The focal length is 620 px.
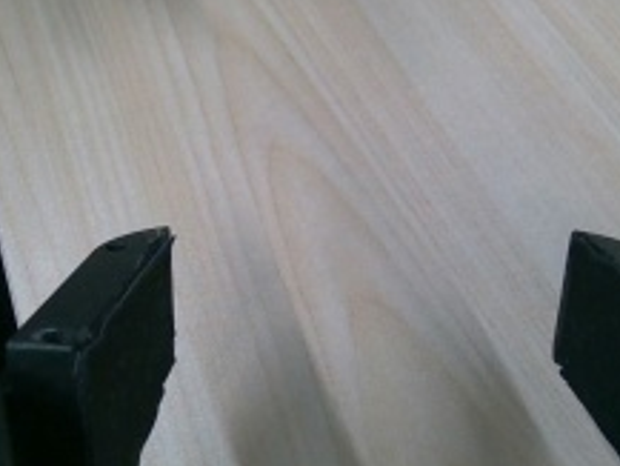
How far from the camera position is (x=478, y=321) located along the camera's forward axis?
127mm

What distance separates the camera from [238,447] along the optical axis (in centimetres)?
12.0

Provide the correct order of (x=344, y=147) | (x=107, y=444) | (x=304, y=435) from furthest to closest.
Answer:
1. (x=344, y=147)
2. (x=304, y=435)
3. (x=107, y=444)

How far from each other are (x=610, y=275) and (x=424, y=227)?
2.21 inches

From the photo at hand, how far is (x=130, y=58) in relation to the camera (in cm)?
16.6

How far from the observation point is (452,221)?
0.450 ft

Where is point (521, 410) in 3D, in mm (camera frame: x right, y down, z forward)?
(40, 34, 119)

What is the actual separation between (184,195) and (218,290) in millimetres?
26

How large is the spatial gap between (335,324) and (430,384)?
0.87 inches

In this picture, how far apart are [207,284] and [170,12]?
0.084 m

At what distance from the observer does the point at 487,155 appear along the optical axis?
0.471 feet

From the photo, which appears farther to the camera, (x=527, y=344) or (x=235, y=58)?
(x=235, y=58)

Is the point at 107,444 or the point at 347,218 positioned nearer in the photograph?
the point at 107,444

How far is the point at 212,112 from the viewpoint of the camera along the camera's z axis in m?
0.156

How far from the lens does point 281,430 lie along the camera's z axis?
121 millimetres

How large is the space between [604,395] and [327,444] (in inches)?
2.10

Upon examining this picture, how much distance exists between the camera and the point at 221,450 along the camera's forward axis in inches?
4.73

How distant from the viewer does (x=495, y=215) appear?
13.7cm

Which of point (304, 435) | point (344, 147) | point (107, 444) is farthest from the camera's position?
point (344, 147)

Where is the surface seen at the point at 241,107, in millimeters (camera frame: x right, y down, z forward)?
(-17, -32, 156)

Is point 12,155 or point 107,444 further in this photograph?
point 12,155

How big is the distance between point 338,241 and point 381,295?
0.051 feet

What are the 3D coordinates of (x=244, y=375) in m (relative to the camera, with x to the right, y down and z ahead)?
(-0.013, 0.029, 0.126)
